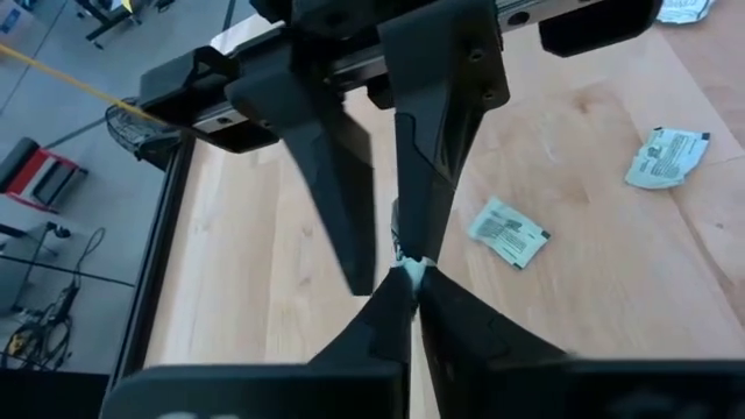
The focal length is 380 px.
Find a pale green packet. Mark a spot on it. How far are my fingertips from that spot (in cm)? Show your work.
Where the fingertips would meet: pixel (410, 279), depth ≈ 11.0 cm
Pale green packet: pixel (503, 227), depth ≈ 28.3 cm
Forward = object depth − fingertip depth = 28.3 − 11.0 = 17.3 cm
Right of the fingertips ≈ 8.6 cm
Down from the fingertips ≈ -0.9 cm
Total distance = √(forward² + right² + down²) = √(17.3² + 8.6² + (-0.9)²) = 19.3 cm
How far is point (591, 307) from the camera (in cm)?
23.6
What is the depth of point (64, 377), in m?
1.281
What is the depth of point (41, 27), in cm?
417.0
